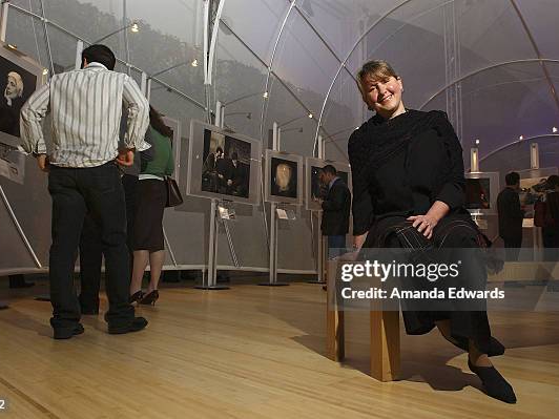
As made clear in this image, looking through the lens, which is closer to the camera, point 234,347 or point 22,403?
point 22,403

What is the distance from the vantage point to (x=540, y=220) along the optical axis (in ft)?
27.6

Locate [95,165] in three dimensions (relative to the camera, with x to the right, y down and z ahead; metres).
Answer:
(-1.27, -0.30, 2.98)

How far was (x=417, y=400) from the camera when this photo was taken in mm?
1743

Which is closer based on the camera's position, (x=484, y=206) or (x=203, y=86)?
(x=203, y=86)

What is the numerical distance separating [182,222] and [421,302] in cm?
648

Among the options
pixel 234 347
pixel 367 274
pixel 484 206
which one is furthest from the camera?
pixel 484 206

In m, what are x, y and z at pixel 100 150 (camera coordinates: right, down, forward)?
(-1.25, -0.41, 3.01)

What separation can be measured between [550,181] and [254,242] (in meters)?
5.77

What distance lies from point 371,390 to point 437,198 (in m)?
0.90

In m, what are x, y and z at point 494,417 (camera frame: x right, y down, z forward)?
(0.75, 0.73, 1.54)

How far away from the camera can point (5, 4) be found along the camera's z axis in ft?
14.6

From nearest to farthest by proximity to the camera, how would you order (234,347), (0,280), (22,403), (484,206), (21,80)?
(22,403), (234,347), (21,80), (0,280), (484,206)

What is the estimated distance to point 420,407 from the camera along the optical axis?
165 centimetres

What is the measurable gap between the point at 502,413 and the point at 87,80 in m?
3.08

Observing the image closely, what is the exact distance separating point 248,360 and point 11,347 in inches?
57.0

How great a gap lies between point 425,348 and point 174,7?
25.5 feet

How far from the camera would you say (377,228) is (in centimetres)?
214

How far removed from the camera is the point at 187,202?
8132 millimetres

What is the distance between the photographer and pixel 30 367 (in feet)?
6.97

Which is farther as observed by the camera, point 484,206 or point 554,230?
point 484,206

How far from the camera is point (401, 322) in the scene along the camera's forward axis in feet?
14.1

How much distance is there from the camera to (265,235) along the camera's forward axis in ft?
31.7
